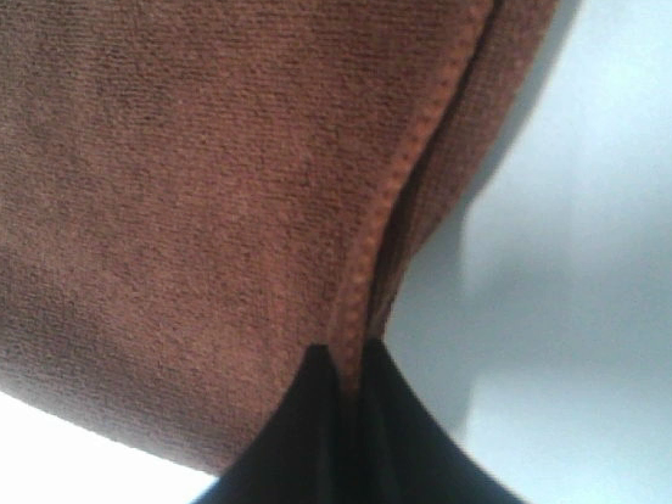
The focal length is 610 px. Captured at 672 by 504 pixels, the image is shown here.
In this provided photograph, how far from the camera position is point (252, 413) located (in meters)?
0.127

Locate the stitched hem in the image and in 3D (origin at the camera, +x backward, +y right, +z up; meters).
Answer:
[406,173], at (-0.101, 0.012, 0.013)

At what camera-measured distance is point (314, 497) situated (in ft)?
0.231

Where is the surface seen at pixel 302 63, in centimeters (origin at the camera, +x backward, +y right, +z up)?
(-10.7, -0.6, 3.3)

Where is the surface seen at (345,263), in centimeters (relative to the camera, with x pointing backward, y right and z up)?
(-11.0, 0.2, -0.2)

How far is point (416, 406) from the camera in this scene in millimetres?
93

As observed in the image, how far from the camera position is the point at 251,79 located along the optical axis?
0.367ft

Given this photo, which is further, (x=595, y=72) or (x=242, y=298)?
(x=242, y=298)

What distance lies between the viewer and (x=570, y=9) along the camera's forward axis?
0.093m

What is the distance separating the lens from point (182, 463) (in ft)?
0.457

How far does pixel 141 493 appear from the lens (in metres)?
0.171

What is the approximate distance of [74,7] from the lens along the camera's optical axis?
12.5 centimetres

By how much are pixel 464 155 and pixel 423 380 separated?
0.158ft

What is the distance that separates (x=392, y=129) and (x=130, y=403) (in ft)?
0.286

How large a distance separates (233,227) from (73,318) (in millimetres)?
51

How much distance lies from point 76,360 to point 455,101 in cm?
10.5

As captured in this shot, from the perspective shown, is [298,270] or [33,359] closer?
[298,270]
